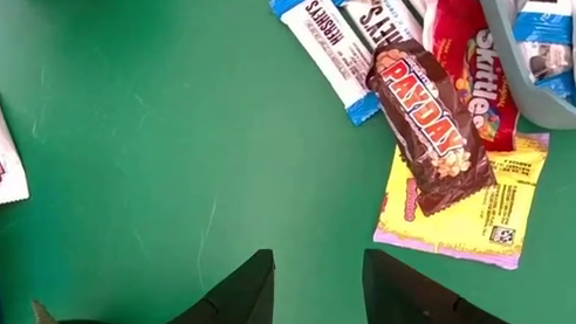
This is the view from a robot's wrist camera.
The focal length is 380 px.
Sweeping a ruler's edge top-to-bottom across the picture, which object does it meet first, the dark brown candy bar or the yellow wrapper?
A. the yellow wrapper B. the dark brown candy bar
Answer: B
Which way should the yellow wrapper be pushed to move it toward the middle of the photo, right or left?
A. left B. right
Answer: A
